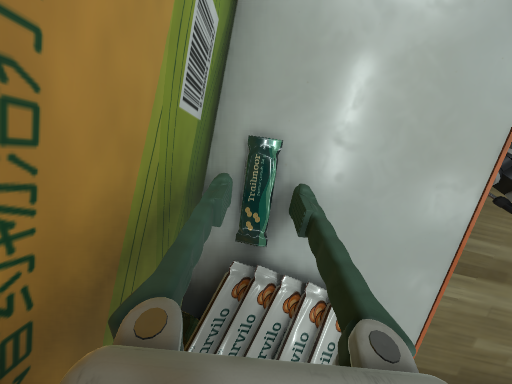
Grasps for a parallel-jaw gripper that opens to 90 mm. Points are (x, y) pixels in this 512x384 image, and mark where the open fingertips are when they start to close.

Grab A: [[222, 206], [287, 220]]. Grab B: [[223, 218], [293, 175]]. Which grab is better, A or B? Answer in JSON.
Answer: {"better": "A", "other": "blocked"}

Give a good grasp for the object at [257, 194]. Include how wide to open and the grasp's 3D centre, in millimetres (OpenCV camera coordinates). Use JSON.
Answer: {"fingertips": [[233, 189], [283, 196]], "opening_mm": 52, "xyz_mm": [2, 1, 195]}

